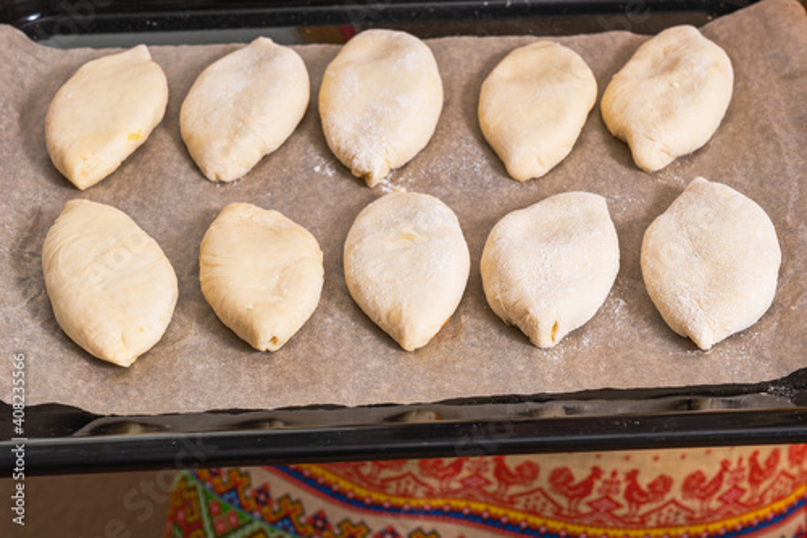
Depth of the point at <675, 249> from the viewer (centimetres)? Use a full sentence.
The point at <675, 249> has a depth from the camera of 65.4 centimeters.
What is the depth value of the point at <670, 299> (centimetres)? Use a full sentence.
Along the camera's viewing axis, the point at <670, 299> is 63.6 centimeters out.
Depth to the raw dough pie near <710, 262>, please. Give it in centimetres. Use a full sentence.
The estimated depth of the raw dough pie near <710, 262> from the camera is 64.7 centimeters.
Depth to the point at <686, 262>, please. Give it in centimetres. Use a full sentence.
The range from the camera to the point at <686, 262> is 65.0 centimeters.
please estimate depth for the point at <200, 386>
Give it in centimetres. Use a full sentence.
The point at <200, 386> lies at roughly 61.4 centimeters from the camera.
